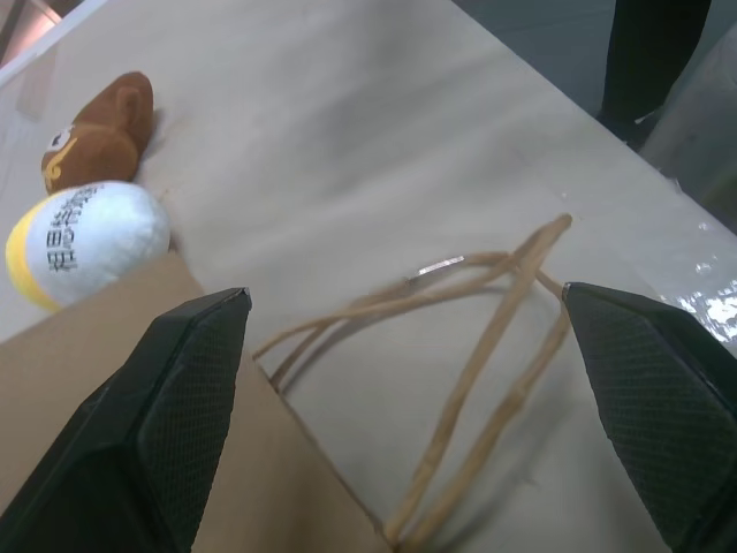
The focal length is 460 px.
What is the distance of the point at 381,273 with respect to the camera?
6.68 inches

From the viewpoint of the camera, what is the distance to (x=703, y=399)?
0.061 metres

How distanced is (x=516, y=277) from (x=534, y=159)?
50mm

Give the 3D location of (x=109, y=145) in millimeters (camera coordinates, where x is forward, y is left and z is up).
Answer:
(273, 157, 81)

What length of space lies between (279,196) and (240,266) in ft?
0.131

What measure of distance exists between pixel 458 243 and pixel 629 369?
89 mm

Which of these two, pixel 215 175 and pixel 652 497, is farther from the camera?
pixel 215 175

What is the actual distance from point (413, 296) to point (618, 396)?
8.4cm

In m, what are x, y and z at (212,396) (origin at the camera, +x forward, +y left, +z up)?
(0.079, 0.027, -0.021)

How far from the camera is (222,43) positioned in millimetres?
340

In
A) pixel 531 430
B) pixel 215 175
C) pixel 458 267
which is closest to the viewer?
pixel 531 430

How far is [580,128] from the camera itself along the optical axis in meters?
0.163

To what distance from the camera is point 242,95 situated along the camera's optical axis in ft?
0.942

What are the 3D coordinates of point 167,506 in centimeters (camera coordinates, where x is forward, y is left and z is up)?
(6.1, 2.7, -3.2)

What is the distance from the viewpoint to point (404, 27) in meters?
0.244

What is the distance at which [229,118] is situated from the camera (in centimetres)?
28.1

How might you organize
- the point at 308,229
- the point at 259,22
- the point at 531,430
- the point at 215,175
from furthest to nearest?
the point at 259,22, the point at 215,175, the point at 308,229, the point at 531,430

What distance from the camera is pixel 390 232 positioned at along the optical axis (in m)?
0.178

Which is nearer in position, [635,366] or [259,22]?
[635,366]

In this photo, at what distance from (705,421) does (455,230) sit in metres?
0.111

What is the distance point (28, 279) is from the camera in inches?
8.11

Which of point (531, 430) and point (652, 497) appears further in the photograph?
point (531, 430)
